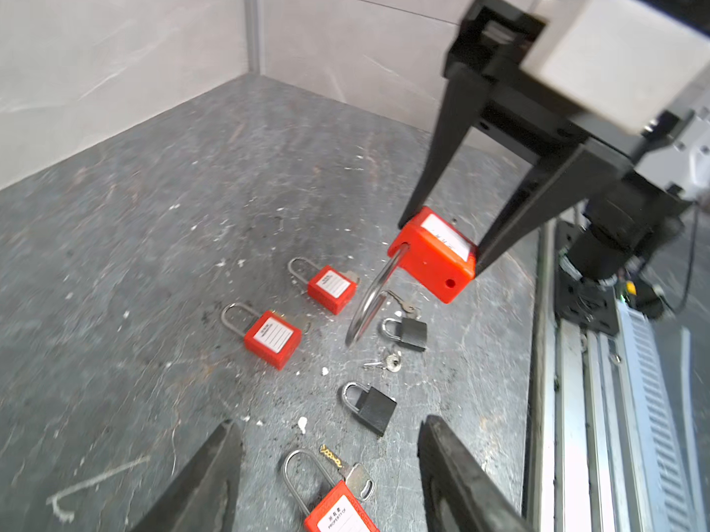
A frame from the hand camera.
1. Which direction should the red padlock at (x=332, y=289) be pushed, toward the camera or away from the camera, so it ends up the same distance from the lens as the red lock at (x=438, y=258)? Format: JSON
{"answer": "toward the camera"}
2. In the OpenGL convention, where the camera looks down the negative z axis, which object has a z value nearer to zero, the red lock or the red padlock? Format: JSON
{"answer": "the red lock"}
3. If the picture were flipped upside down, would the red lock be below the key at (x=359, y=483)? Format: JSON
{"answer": "yes"}
